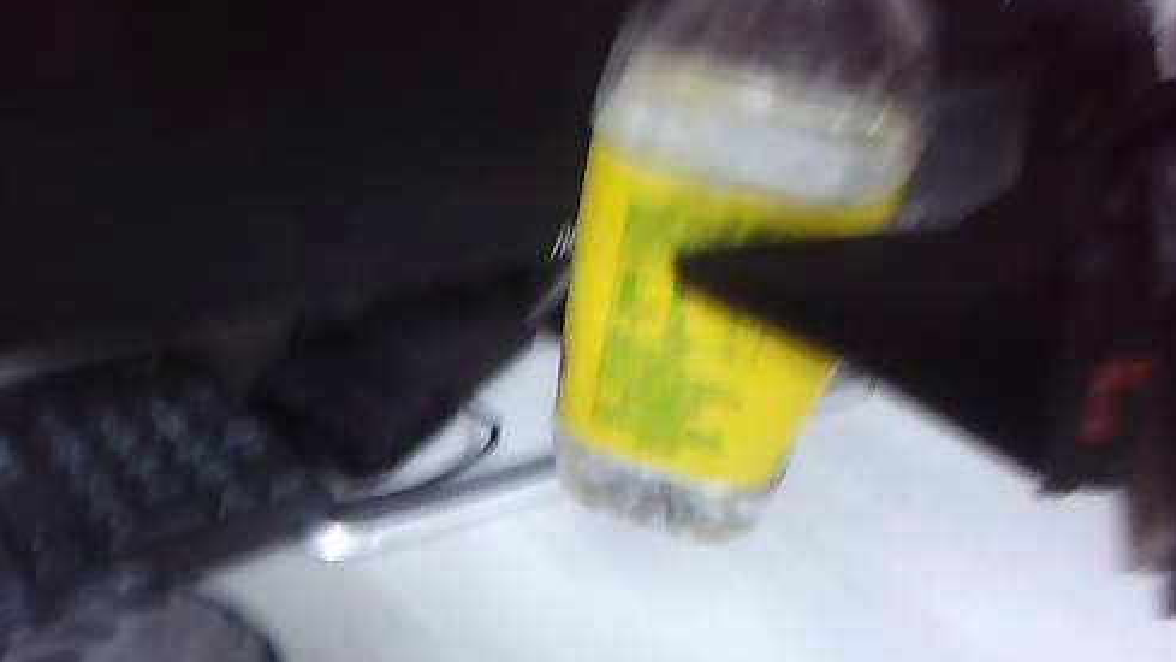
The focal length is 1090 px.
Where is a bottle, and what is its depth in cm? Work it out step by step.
Location: (765, 80)
Edge pixels: (594, 121), (907, 175)
Span in the image = √((907 − 594)² + (175 − 121)²) = 318 px
Real span ≈ 6.2 cm
Depth = focal length × real span / span in the image = 1090 × 6.2 / 318 = 21.3 cm
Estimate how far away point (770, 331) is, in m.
0.227
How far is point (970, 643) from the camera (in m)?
0.399
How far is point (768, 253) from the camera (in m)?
0.218
